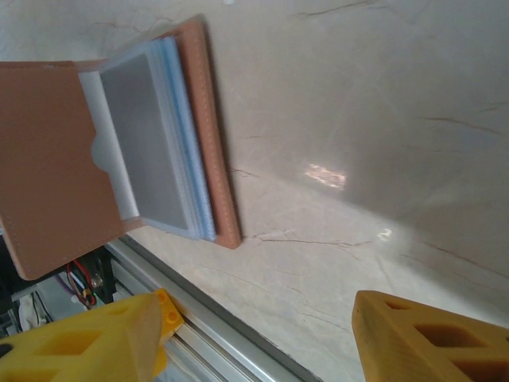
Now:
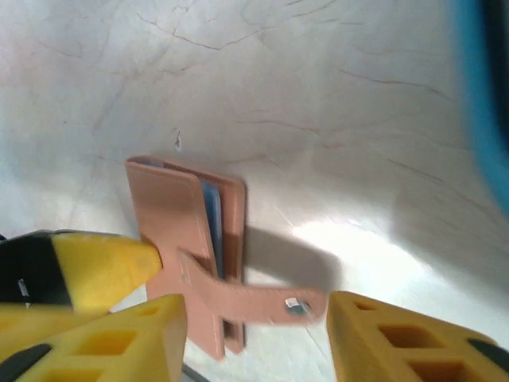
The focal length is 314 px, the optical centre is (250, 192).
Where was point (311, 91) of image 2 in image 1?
out of view
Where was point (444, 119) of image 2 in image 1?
out of view
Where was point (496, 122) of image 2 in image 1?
out of view
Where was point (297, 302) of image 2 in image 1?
moved
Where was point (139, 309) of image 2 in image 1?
on the gripper
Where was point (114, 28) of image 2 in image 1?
out of view
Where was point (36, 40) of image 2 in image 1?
out of view
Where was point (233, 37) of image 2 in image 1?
out of view
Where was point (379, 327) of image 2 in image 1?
on the gripper
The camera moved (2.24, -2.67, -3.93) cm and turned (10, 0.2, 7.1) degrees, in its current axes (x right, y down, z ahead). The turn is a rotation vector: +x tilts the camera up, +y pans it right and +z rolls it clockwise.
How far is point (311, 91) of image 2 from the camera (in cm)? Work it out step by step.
Same point in image 1: out of view, so can't triangulate
Depth: about 11.3 cm
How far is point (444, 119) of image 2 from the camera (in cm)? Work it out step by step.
Same point in image 1: out of view, so can't triangulate
Depth: about 9.0 cm
